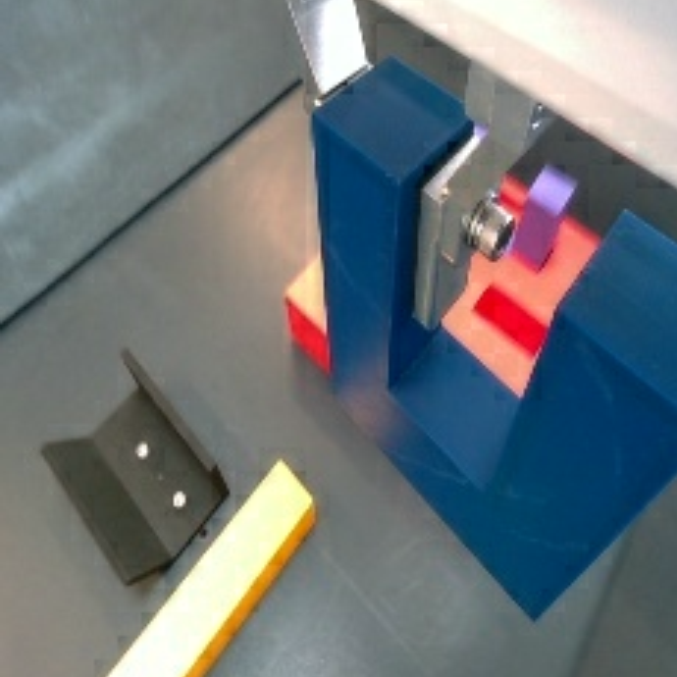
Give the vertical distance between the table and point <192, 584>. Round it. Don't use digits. Four centimetres
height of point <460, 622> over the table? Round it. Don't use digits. Zero centimetres
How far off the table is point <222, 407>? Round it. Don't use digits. Zero centimetres
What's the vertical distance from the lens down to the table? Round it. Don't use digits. Thirty-eight centimetres
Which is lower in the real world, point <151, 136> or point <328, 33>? Point <151, 136>
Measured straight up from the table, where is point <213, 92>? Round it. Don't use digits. Three centimetres
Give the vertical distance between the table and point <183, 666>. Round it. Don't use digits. Four centimetres
